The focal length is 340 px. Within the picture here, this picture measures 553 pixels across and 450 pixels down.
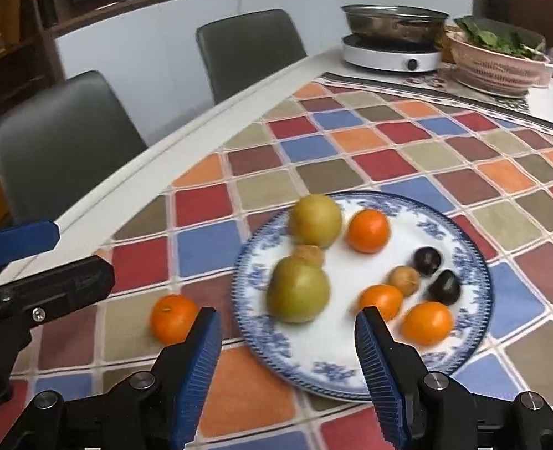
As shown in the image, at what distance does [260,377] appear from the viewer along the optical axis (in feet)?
0.740

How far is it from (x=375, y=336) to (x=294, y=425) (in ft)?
0.453

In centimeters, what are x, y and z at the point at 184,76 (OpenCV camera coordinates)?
(-33.2, -52.8, 110.9)

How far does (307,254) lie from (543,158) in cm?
42.2

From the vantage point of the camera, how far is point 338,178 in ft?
1.300

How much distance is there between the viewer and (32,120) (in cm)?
63.5

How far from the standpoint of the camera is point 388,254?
29.4 centimetres

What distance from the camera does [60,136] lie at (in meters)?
0.683

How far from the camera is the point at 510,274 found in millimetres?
260

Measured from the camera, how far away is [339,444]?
18.2cm

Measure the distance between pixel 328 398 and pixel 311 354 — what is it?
3.4 cm

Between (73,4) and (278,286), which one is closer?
(278,286)

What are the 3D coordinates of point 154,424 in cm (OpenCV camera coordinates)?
(-2.8, 4.5, 6.5)

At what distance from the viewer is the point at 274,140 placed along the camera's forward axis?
0.488 metres

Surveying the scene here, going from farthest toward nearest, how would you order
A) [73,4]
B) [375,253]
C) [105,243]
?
[73,4], [105,243], [375,253]

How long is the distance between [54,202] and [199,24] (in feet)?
2.679

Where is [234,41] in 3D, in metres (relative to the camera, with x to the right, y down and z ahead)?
(-0.118, -0.493, 0.825)

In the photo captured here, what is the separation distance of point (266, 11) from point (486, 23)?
83.8 cm

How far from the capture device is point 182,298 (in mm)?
251

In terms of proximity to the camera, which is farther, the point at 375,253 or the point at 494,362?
the point at 375,253

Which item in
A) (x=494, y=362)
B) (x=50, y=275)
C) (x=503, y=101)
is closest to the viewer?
(x=50, y=275)

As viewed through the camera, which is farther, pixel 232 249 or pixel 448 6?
pixel 448 6

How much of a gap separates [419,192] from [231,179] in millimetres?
225
